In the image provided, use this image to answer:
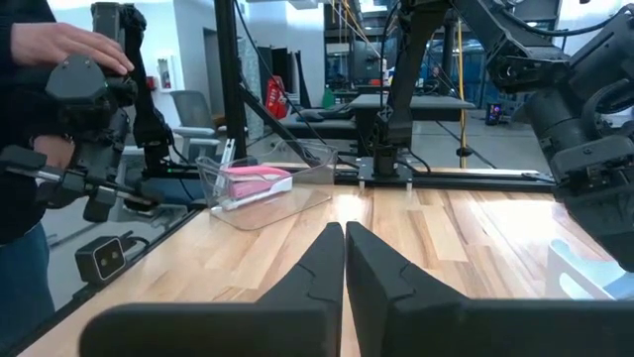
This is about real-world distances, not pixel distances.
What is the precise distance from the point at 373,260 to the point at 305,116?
1342 mm

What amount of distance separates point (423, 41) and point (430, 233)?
0.349m

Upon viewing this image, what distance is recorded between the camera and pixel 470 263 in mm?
443

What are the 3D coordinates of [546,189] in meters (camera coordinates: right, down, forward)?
(0.510, 0.019, 0.698)

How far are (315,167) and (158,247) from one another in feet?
1.182

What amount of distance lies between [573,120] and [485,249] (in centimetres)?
22.4

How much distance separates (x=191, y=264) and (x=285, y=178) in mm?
313

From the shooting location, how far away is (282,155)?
0.784m

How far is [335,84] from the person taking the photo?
4885 mm

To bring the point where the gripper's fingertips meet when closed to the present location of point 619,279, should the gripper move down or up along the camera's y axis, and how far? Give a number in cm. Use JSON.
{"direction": "down", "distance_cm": 8.1}

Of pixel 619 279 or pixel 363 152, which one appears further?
pixel 363 152

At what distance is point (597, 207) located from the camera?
31.0 cm

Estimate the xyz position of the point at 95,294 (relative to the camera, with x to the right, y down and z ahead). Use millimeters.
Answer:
(-267, 138, 389)

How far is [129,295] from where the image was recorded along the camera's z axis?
1.275 feet

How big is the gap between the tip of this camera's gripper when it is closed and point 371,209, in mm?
533

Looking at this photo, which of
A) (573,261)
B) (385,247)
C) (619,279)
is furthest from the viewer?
(619,279)

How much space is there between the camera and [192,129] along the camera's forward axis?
202.8 cm

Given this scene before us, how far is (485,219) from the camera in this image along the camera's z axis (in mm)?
577

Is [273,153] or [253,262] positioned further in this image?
[273,153]

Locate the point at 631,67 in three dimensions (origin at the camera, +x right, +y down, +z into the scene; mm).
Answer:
(294, -105, 296)

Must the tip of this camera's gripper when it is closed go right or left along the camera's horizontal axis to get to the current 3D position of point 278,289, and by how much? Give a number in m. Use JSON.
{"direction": "left", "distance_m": 0.017}

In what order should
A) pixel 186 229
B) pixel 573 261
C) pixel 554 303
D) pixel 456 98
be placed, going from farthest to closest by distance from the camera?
pixel 456 98, pixel 186 229, pixel 573 261, pixel 554 303

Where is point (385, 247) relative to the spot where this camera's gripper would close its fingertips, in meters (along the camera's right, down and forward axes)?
(0.008, -0.001, -0.026)

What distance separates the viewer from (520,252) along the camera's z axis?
0.469 m

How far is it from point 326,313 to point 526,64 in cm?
45.1

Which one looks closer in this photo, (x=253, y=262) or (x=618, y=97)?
(x=618, y=97)

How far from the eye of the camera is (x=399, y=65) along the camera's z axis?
0.625 metres
